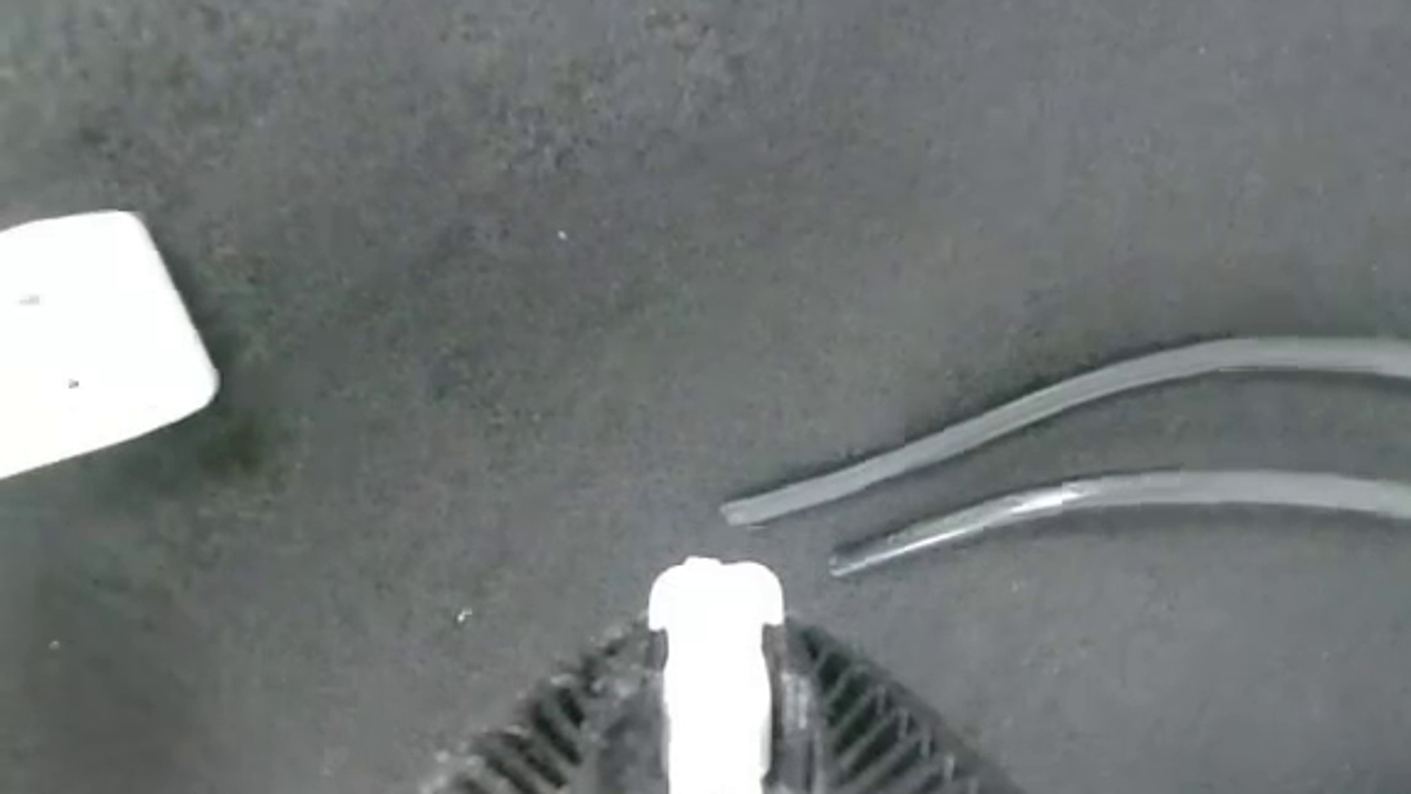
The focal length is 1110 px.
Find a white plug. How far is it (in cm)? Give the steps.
Pixel: (106, 365)
Opposite edges: (46, 222), (114, 443)
Size in the image = sqrt((114 - 46)**2 + (443 - 222)**2) = 231 px
Real size ~ 3.3 cm
Depth = focal length * real size / size in the image = 1110 * 3.3 / 231 = 15.9 cm
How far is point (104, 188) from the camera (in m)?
0.163
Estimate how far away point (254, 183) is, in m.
0.163
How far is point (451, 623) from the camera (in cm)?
18.4
